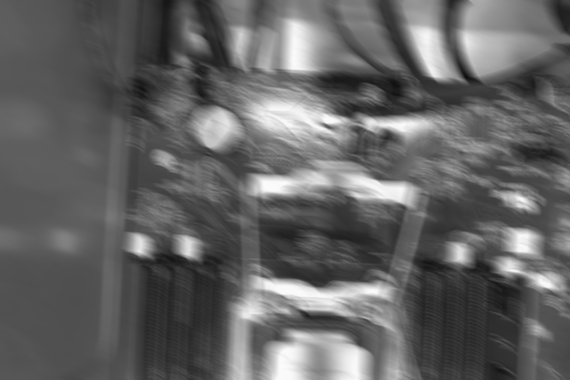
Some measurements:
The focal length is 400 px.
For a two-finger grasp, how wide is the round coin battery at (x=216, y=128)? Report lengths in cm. 2.2 centimeters
